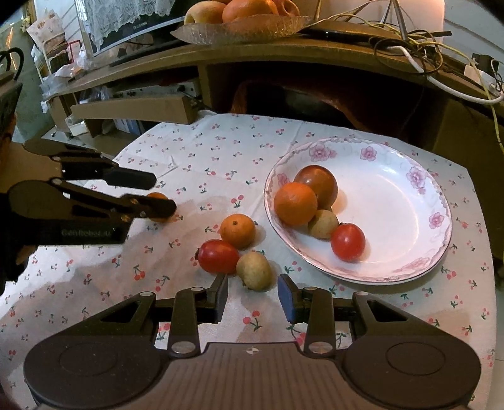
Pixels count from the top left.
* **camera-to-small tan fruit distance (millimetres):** 184
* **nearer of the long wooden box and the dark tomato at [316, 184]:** dark tomato
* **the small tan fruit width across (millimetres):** 20
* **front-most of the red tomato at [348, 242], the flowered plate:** red tomato
